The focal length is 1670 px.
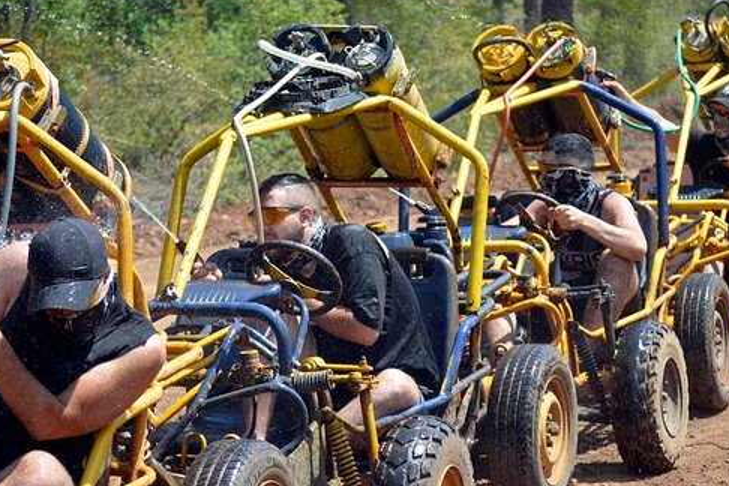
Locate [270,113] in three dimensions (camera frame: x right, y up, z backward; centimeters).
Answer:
(-38, 52, -672)

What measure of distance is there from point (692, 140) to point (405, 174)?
374 cm

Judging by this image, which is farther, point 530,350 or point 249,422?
point 530,350

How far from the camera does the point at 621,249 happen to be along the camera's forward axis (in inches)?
329

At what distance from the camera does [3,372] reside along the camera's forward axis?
4.52m

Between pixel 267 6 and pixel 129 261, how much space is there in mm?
16996

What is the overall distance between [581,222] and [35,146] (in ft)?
10.7

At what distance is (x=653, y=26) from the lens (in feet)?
85.3

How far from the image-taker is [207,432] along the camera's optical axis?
19.9ft

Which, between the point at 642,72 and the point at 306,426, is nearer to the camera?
the point at 306,426

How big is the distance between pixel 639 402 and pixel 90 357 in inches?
139

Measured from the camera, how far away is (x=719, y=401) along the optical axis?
9.07 m

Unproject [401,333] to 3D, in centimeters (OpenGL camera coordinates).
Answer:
(14, -35, -653)

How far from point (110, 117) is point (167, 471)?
12.3 m

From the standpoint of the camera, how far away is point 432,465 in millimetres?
5770

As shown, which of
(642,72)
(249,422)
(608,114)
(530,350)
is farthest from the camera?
(642,72)

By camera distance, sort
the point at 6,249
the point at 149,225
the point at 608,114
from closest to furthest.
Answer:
the point at 6,249, the point at 608,114, the point at 149,225

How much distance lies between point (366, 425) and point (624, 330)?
2.47 metres

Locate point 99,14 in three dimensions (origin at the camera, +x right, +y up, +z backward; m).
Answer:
(-3.15, 2.72, -20.03)

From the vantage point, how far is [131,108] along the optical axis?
57.2 ft

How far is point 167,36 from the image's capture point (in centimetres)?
2014

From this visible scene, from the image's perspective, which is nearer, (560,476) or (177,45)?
(560,476)

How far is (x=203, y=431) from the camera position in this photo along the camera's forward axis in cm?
607
